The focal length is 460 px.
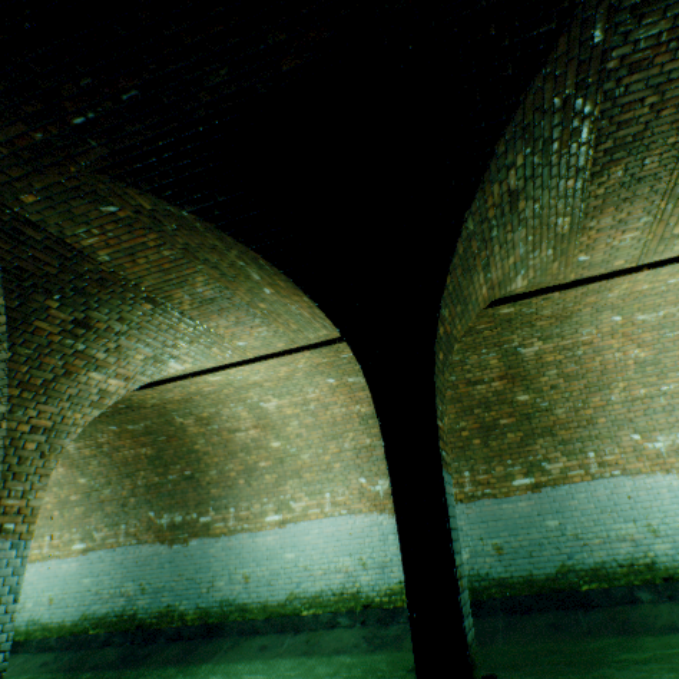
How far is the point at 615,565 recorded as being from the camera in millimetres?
6894

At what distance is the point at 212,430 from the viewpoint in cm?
982

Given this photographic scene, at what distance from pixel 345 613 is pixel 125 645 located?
477 cm

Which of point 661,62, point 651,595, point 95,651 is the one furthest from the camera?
point 95,651

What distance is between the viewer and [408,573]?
3530 millimetres

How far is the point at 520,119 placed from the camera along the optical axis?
3.42 m

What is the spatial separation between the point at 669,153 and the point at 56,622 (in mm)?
13876

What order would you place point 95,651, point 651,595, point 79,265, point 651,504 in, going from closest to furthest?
point 79,265 → point 651,595 → point 651,504 → point 95,651

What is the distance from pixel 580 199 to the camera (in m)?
4.62

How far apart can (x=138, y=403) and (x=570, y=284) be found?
7.83 metres

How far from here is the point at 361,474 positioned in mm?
8985

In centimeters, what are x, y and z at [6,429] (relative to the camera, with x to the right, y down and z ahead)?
(-375, 103, 558)

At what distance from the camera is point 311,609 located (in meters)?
8.52

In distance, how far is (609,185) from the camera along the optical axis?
446 centimetres

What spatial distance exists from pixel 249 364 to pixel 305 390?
4.89ft

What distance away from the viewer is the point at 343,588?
332 inches

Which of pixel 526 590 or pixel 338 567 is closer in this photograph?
pixel 526 590

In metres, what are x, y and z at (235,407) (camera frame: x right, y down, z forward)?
(-2.04, 1.38, 9.37)

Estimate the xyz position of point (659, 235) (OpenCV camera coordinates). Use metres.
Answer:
(3.88, -1.25, 5.25)

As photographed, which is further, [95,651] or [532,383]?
[95,651]

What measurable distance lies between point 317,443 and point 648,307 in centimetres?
642

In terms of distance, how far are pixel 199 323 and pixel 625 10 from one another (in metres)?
5.58
